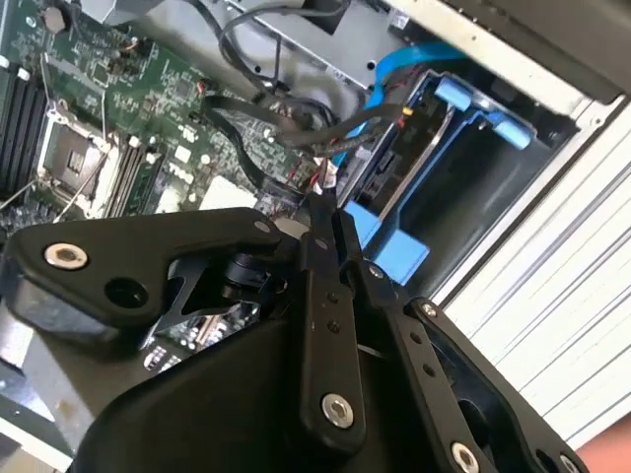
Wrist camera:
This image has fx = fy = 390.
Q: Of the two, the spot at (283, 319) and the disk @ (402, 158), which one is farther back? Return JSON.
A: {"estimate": "disk @ (402, 158)"}
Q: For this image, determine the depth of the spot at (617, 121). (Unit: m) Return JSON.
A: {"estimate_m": 0.29}
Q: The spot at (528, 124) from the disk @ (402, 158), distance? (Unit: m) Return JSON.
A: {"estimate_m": 0.06}
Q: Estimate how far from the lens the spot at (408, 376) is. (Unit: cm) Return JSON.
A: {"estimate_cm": 8}
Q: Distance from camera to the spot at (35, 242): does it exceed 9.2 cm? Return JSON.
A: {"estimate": false}
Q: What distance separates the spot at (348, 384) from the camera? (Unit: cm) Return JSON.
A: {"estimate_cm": 7}
